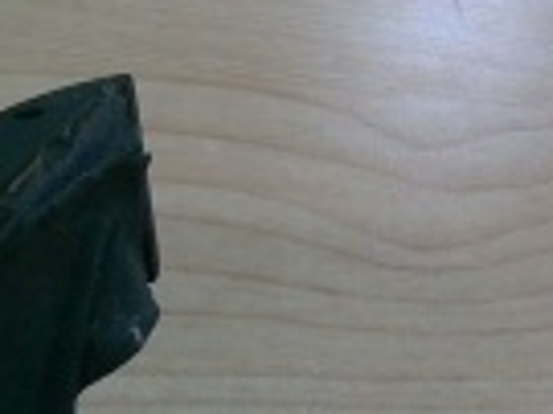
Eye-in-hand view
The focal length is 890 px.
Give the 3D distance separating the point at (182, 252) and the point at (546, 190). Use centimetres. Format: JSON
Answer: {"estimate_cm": 6.9}
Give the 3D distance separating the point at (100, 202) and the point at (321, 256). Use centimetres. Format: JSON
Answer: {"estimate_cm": 7.4}
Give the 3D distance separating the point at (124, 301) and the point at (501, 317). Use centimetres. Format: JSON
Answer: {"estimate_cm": 7.8}
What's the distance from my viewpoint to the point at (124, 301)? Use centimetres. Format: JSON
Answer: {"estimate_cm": 9.1}
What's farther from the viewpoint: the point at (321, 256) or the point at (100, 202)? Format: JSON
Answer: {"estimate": "point at (321, 256)"}
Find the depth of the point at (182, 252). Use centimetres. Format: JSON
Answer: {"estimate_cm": 15.2}
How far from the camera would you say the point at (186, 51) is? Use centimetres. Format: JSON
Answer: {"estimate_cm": 18.4}
